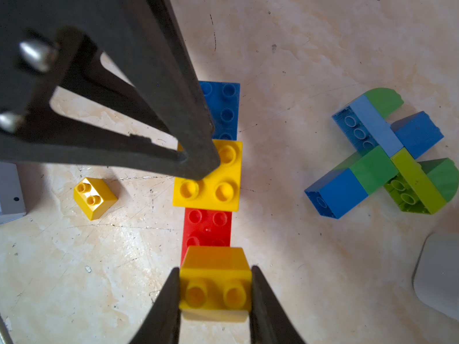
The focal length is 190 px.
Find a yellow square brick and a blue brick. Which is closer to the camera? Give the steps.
Yellow square brick: at (215, 271), depth ≈ 8.5 cm
Blue brick: at (416, 130), depth ≈ 19.6 cm
Depths: 8.5 < 19.6
Closer: yellow square brick
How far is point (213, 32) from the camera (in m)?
0.246
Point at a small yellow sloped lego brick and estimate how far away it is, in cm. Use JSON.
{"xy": [94, 197], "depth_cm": 19.4}
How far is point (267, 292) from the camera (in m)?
0.078
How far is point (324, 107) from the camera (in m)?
0.233
